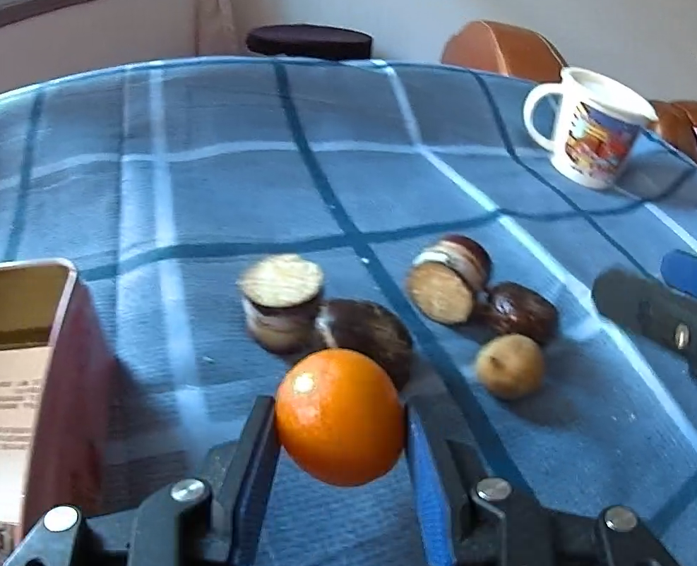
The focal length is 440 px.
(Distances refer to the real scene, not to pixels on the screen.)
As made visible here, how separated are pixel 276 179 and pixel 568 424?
22.4cm

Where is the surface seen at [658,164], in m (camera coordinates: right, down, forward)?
(0.337, -0.132, 0.368)

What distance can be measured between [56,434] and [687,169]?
53.8 centimetres

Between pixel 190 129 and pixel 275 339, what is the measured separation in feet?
0.649

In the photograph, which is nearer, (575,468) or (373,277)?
(575,468)

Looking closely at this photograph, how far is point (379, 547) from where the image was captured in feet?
0.388

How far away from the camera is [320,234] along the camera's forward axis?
24.5cm

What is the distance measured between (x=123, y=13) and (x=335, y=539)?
1901mm

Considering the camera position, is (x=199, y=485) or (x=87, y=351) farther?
(x=87, y=351)

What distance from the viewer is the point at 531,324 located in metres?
0.180

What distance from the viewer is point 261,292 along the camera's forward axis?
0.539 ft

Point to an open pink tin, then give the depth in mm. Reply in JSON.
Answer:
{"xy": [71, 353], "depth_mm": 116}

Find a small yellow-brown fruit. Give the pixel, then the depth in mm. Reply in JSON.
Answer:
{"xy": [510, 365], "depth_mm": 161}

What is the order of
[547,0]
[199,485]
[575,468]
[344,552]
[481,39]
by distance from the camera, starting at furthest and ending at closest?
1. [547,0]
2. [481,39]
3. [575,468]
4. [344,552]
5. [199,485]

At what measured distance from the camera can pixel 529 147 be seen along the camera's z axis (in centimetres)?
39.8

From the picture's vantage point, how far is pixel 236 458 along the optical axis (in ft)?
0.279

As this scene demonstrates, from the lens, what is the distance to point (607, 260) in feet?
0.885

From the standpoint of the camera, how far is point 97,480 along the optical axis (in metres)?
0.114

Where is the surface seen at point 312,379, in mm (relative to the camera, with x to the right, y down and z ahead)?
(-9, 24, 106)
